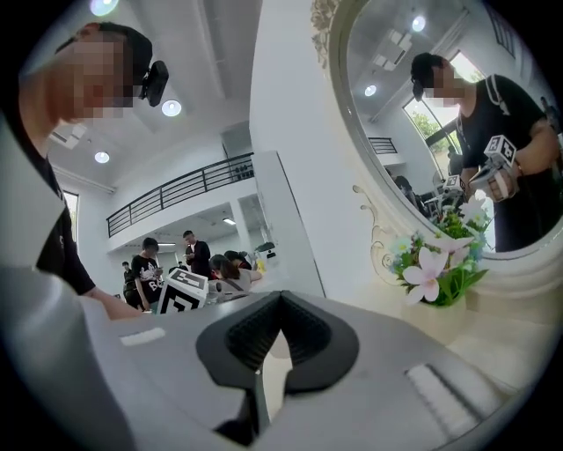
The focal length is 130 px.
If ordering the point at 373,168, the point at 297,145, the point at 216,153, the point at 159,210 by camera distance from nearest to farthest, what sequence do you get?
the point at 373,168 → the point at 297,145 → the point at 159,210 → the point at 216,153

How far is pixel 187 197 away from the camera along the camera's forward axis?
11.194ft

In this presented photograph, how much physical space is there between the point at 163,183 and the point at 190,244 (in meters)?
2.980

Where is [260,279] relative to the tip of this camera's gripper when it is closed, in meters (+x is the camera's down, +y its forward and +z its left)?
(0.517, 1.209, 0.203)

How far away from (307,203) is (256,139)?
2.170 meters

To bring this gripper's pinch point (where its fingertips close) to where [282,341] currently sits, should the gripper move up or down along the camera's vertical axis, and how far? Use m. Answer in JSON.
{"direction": "down", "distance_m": 0.370}

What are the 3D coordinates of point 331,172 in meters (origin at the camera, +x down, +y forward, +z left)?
(-0.200, 0.462, -0.190)

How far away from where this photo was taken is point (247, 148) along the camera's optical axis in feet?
17.239

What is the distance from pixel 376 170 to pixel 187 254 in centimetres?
289.6

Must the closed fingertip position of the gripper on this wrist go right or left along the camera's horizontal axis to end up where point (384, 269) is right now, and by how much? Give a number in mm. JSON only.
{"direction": "right", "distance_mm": 304}

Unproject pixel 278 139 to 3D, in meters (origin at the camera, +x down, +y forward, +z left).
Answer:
(-0.722, 1.002, 0.021)

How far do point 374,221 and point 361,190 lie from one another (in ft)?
0.305

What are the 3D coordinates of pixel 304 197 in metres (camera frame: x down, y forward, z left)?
(-0.188, 0.884, -0.163)

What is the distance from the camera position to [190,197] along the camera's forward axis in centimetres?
331.3

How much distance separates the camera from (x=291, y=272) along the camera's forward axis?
1.094 m

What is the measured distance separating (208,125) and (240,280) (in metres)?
5.322

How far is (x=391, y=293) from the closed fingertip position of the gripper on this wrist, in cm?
38.2

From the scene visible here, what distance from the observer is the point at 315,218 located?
81.2cm

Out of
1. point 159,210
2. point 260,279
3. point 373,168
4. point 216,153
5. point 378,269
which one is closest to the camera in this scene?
point 373,168

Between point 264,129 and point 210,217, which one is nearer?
point 264,129

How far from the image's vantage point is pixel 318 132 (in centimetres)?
44.0

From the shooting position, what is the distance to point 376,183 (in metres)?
0.268

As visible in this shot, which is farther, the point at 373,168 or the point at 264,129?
the point at 264,129

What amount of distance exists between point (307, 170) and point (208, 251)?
2465 millimetres

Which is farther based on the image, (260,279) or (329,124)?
(260,279)

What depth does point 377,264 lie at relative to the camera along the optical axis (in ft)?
1.114

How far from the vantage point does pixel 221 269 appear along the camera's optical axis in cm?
101.0
